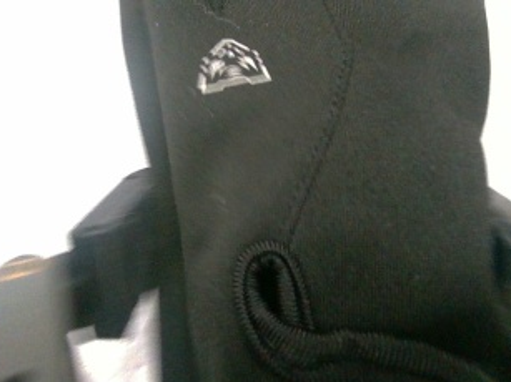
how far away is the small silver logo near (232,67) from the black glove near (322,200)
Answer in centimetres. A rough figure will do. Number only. 4
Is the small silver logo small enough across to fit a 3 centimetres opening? yes
